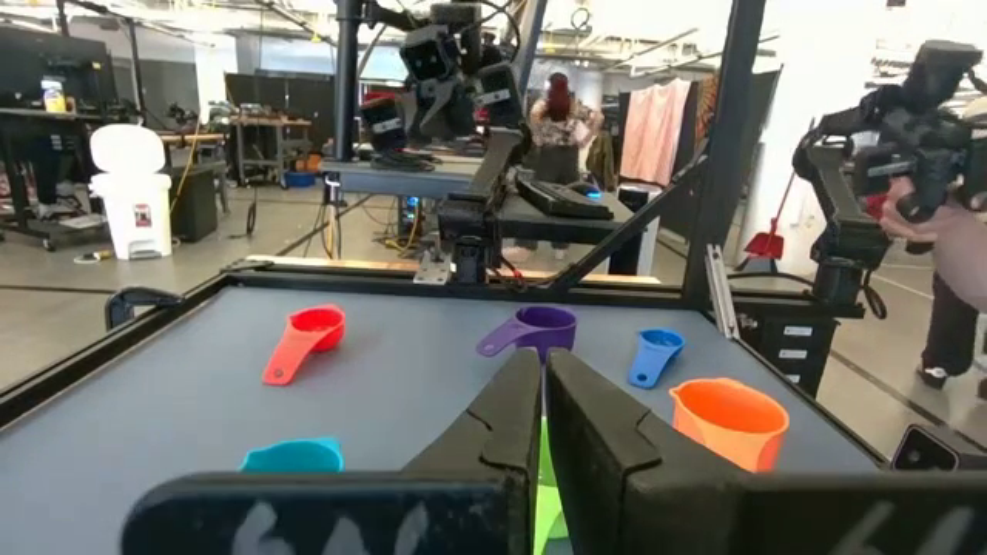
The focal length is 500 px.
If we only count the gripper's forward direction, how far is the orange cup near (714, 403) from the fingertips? ~25.2 centimeters
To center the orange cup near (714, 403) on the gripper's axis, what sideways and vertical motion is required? right 16.6 centimeters and down 17.6 centimeters
